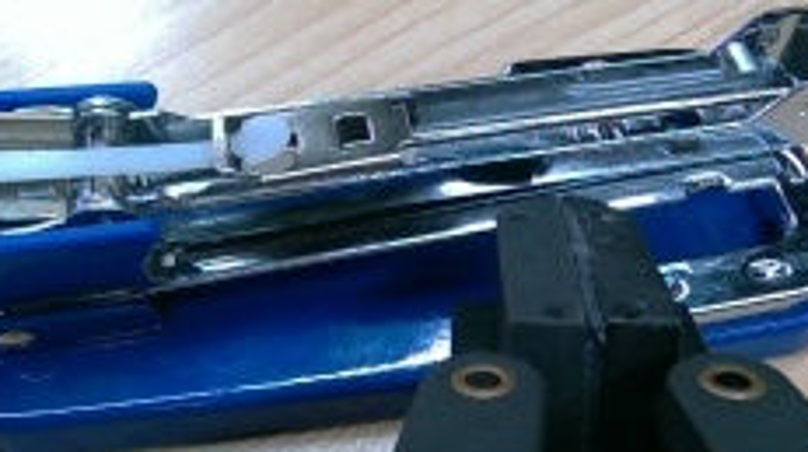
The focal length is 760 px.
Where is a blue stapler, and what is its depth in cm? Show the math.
Position in the image: (208, 268)
Edge pixels: (298, 105), (328, 423)
Size in pixels = √((328 − 298)² + (423 − 105)²) = 319 px
Real size ≈ 4.4 cm
Depth = focal length × real size / size in pixels = 760 × 4.4 / 319 = 10.5 cm
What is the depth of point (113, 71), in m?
0.146
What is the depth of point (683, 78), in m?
0.112
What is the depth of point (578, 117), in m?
0.104
